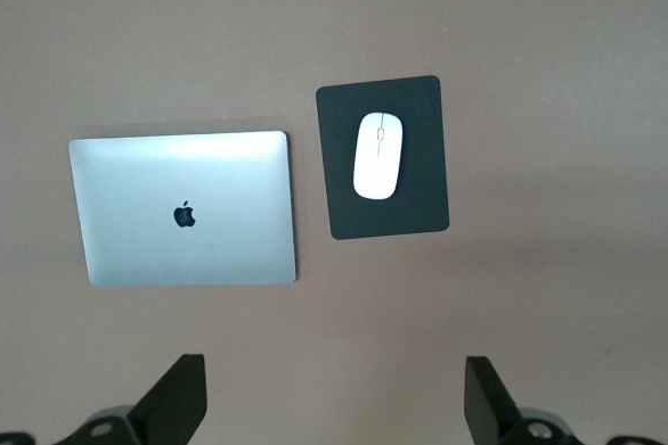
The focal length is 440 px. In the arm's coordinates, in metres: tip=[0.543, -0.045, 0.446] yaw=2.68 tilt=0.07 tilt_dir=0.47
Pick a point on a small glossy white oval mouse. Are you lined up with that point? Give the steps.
Small glossy white oval mouse: pixel (380, 128)
Where the gripper would land: (368, 211)
Error right in the picture ≈ 0.018 m
Error up in the picture ≈ 0.112 m
Picture right, in the arm's axes = (cos(yaw), sin(yaw)) = (cos(2.68), sin(2.68)) = (-0.895, 0.445)
Picture up, in the arm's axes = (-sin(yaw), cos(yaw)) = (-0.445, -0.895)
Move = error right × picture right + error up × picture up = 0.018 × (-0.895, 0.445) + 0.112 × (-0.445, -0.895) = (-0.066, -0.092) m
Target = tip + move = (0.543, -0.045) + (-0.066, -0.092) = (0.477, -0.137) m
Length of the move = √((-0.066)² + (-0.092)²) = 0.113 m
Lined up (within 0.02 m)? 0.113 ≥ 0.02, so no
